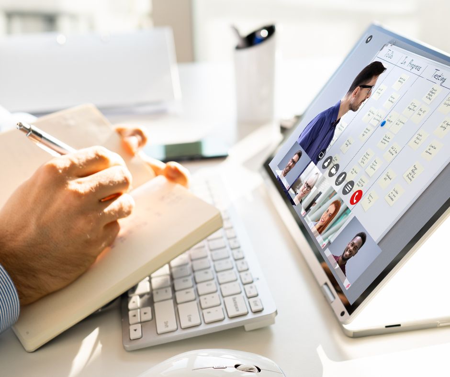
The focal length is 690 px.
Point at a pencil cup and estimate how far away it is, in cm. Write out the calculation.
Pixel: (256, 77)
Opposite edges: (252, 123), (259, 29)
Span in the image = √((259 − 252)² + (123 − 29)²) = 94 px
Actual span ≈ 11.3 cm
Distance = focal length × actual span / span in the image = 690 × 11.3 / 94 = 82.9 cm
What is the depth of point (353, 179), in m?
0.510
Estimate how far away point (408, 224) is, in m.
0.464
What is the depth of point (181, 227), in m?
0.550
